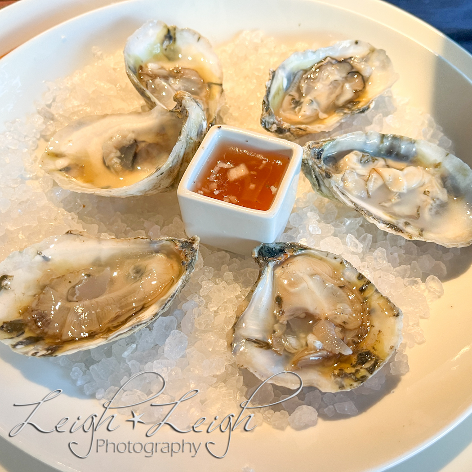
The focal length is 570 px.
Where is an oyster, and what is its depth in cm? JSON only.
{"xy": [313, 320], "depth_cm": 25.5}
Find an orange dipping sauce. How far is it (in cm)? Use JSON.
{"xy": [242, 175], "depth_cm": 27.1}
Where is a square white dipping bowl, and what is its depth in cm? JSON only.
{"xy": [233, 215], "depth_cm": 25.7}
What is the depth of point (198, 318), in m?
0.266
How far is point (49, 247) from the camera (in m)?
0.260
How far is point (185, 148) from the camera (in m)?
0.282
